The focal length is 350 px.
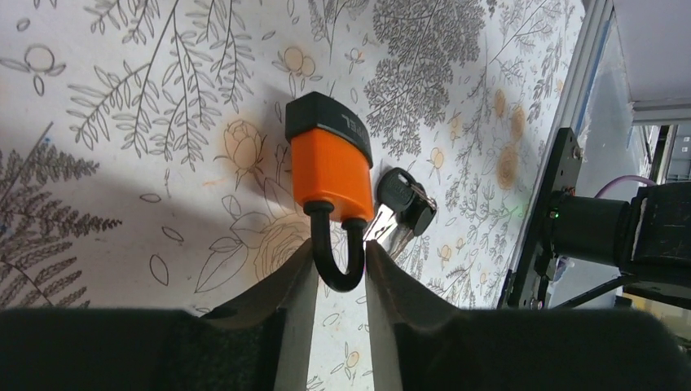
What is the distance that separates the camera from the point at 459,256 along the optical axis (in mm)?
264

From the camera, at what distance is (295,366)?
8.4cm

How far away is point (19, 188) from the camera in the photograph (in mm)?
97

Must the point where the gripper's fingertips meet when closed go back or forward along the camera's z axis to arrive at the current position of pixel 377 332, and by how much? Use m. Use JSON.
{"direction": "back", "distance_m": 0.058}

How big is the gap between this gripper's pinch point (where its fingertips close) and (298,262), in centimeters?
4.1

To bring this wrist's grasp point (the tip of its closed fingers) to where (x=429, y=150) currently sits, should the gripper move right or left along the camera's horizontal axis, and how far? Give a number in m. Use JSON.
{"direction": "right", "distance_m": 0.054}

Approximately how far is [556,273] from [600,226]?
11.3 cm

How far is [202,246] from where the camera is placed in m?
0.134

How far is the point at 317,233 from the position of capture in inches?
4.93

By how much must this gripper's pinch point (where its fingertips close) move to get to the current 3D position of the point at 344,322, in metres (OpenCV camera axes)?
(0.001, 0.048, 0.040)

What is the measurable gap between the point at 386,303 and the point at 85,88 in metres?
0.108

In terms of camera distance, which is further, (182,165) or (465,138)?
(465,138)

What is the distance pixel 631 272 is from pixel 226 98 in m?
0.335

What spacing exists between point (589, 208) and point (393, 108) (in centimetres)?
24.7

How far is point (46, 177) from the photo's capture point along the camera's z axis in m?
0.101

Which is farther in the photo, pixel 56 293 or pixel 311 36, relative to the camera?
pixel 311 36

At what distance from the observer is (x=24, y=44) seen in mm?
95

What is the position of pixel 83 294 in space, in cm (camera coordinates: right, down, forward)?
(-8.4, 3.0, 11.0)

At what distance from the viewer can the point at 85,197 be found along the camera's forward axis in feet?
0.353

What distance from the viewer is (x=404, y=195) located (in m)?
0.198

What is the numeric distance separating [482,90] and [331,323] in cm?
19.7

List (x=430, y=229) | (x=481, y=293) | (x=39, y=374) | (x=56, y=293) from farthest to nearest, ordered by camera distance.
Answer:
1. (x=481, y=293)
2. (x=430, y=229)
3. (x=56, y=293)
4. (x=39, y=374)

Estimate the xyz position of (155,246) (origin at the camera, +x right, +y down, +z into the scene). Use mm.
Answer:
(-68, 17, 123)

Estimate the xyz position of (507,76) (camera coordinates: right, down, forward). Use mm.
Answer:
(129, -99, 281)

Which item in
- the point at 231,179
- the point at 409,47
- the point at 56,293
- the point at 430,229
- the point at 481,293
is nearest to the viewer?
the point at 56,293

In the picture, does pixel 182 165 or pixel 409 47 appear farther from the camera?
pixel 409 47
